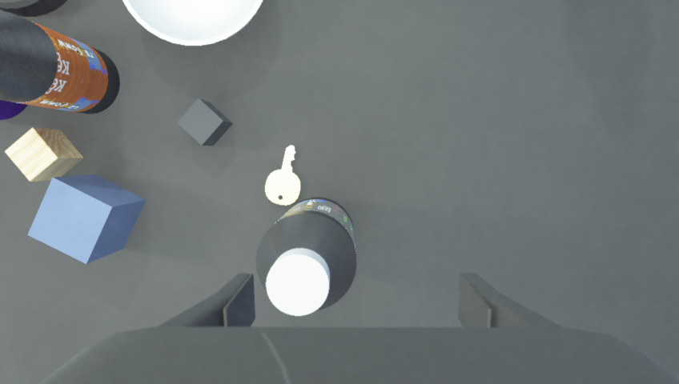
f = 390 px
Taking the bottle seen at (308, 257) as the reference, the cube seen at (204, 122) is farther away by 0.10 meters.
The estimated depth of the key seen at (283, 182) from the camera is 0.30 meters.
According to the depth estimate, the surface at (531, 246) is 0.31 meters from the camera.
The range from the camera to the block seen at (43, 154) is 0.28 meters.
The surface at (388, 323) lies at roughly 0.32 meters from the camera.
